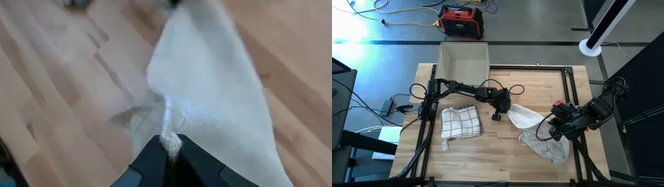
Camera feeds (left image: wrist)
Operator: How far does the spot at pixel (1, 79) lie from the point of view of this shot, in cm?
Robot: 46.3cm.
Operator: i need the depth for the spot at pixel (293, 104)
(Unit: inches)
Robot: Approximately 15.0in.
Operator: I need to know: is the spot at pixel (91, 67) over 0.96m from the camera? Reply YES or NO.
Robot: NO
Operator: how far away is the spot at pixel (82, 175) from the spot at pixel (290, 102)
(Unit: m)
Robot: Around 0.344m, point to point.
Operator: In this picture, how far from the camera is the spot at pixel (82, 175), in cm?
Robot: About 40.2cm from the camera.
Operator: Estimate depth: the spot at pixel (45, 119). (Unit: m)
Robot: Looks like 0.433m.
